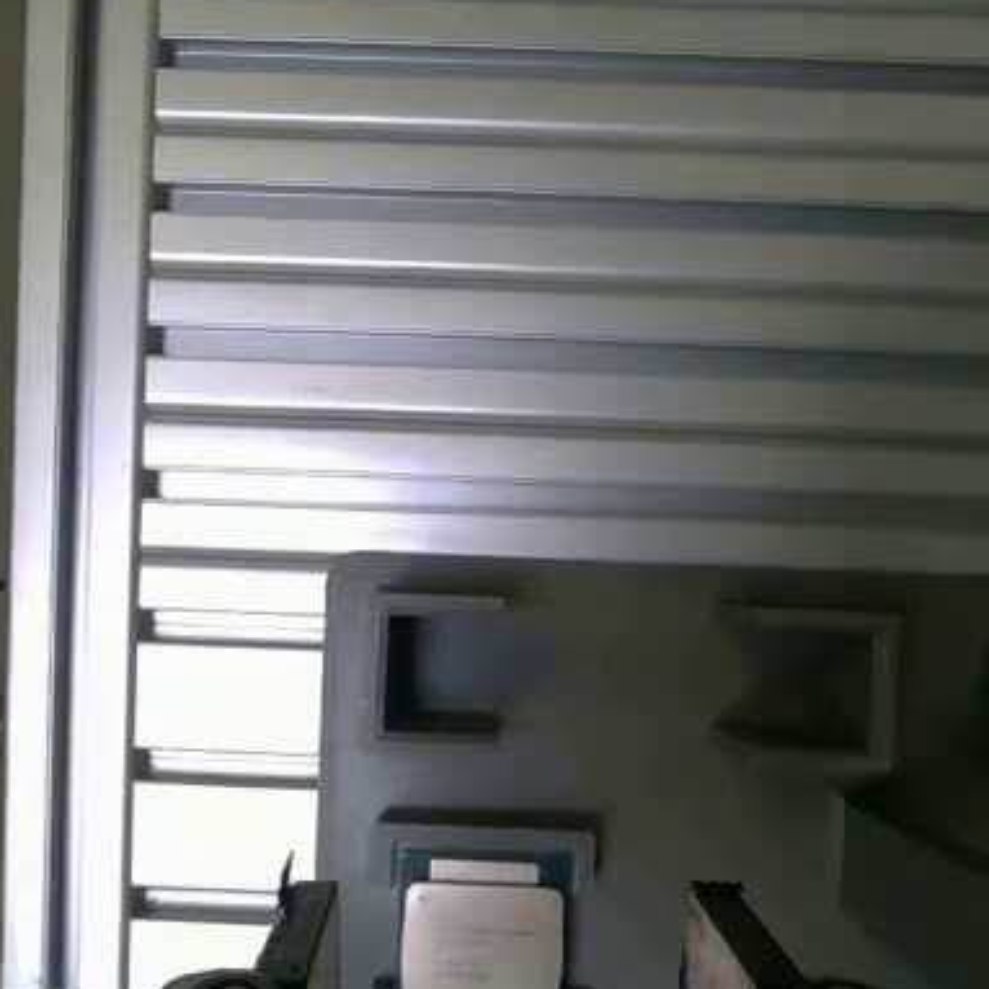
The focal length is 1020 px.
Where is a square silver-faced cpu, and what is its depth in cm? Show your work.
Location: (479, 941)
Endpoints: (401, 963), (561, 963)
Span in the image = 561 - 401 = 160 px
Physical span ≈ 4.2 cm
Distance = focal length · physical span / span in the image = 1020 · 4.2 / 160 = 26.8 cm
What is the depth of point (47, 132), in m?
0.283
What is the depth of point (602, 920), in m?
0.282
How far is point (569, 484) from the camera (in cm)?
28.5
